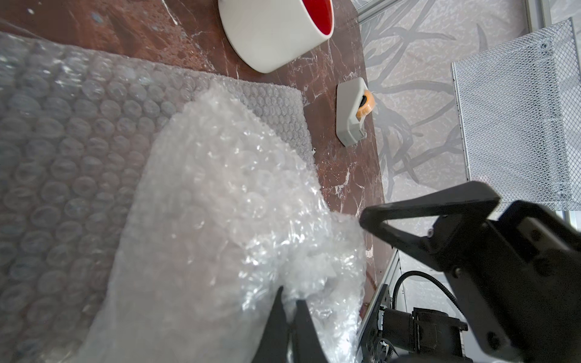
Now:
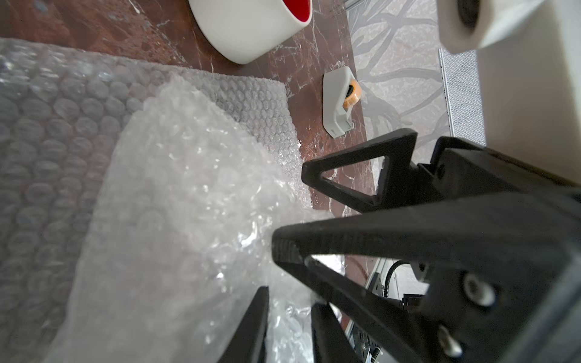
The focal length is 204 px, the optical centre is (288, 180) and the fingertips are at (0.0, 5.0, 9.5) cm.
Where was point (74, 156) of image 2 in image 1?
[115, 153]
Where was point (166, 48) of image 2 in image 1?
[198, 57]
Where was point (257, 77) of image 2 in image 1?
[276, 85]
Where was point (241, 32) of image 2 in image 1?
[267, 43]
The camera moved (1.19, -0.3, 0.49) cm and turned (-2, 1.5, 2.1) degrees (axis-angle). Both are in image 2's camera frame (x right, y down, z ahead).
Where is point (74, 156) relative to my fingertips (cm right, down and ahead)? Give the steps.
Same point in image 1: (115, 153)
Lens distortion: small
Corrected for the turn = (115, 153) rotated by (2, -1.5, -2.1) degrees = (104, 152)
Disparity in x = 104 - 74 = 30 px
Pixels from centre = 104 - 288 = -184 px
Depth = (focal length * move right - pixels from centre * move ahead) / disparity = (204 * 1.19 - (-184) * 0.49) / 30 = (242.76 - (-90.16)) / 30 = 332.92 / 30 = 11.1 cm
Right of the camera = (x - centre x) * depth / focal length = (74 - 288) * 11.1 / 204 = -11.6 cm
Down from the camera = (y - centre y) * depth / focal length = (156 - 180) * 11.1 / 204 = -1.3 cm
From the fingertips = (right, down, depth) - fingertips = (-11.6, -1.3, 11.1) - (0.0, 5.0, 9.5) = (-11.6, -6.3, 1.6) cm
If I closed now, would that point be between the fingertips? no
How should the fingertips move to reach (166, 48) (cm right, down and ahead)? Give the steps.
Same point in image 1: (198, 57)
Lens distortion: small
Corrected for the turn = (198, 57) rotated by (2, -1.5, -2.1) degrees = (185, 49)
Disparity in x = 185 - 166 = 19 px
Pixels from centre = 185 - 288 = -103 px
Depth = (focal length * move right - pixels from centre * move ahead) / disparity = (204 * 1.19 - (-103) * 0.49) / 19 = (242.76 - (-50.47)) / 19 = 293.23 / 19 = 15.4 cm
Right of the camera: about -9.3 cm
Down from the camera: about -9.3 cm
From the fingertips = (right, down, depth) - fingertips = (-9.3, -9.3, 15.4) - (0.0, 5.0, 9.5) = (-9.3, -14.3, 5.9) cm
If I closed now, would that point be between the fingertips? no
